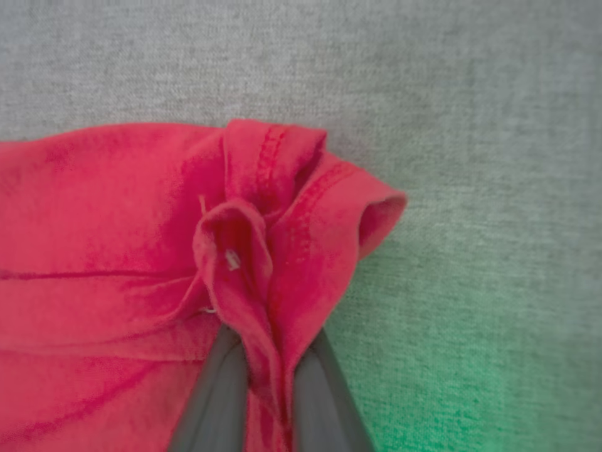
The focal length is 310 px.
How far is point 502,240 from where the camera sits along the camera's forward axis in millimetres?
88

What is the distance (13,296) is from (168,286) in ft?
0.185

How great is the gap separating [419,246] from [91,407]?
0.111 meters

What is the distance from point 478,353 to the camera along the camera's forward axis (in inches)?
3.44

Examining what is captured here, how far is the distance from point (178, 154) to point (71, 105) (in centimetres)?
5.6

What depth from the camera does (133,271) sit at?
88 mm

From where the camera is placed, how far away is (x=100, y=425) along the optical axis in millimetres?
89

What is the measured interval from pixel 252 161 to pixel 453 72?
0.063 m

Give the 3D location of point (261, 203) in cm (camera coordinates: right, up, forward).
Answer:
(-1.0, 0.6, 8.0)

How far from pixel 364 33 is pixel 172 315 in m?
0.100

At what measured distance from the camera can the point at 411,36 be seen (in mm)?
93

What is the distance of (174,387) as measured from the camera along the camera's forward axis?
0.087 meters

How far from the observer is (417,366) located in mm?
88

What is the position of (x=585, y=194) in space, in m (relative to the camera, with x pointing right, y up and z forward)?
(0.073, 0.008, 0.087)

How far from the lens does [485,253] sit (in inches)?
3.46

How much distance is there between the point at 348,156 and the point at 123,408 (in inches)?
4.03

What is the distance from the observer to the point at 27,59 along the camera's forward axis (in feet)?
0.347

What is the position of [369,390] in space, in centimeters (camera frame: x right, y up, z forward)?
(1.9, -4.6, 8.9)
